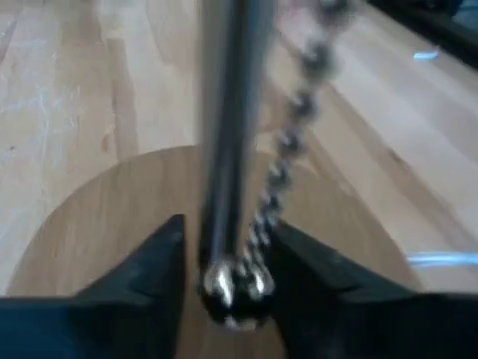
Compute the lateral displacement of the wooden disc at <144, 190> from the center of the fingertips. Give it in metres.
0.039 left

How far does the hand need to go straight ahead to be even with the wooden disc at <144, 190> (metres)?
0.072

